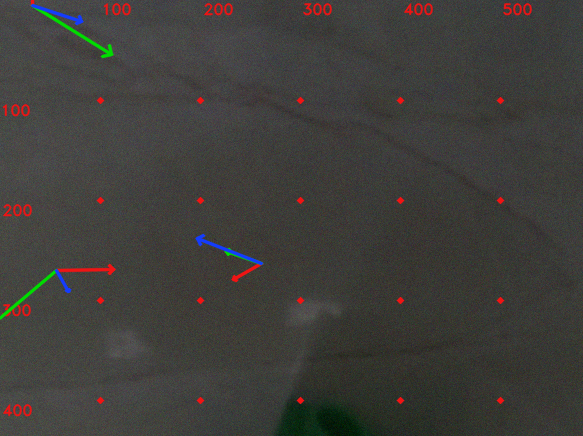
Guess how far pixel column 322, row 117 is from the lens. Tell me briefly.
I'd estimate 3.8 inches.
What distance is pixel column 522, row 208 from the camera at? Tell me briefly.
Somewhere near 3.7 inches.
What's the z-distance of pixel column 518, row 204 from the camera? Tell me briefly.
It's roughly 3.7 inches from the lens.
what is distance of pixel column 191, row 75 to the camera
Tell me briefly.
3.8 inches or so.
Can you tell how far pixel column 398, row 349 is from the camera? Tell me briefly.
Looks like 4.1 inches.
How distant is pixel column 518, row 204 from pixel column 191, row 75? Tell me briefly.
Estimated: 1.8 inches.
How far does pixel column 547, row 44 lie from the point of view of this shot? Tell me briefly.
Close to 3.4 inches.
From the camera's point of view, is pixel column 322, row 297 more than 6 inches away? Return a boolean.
False
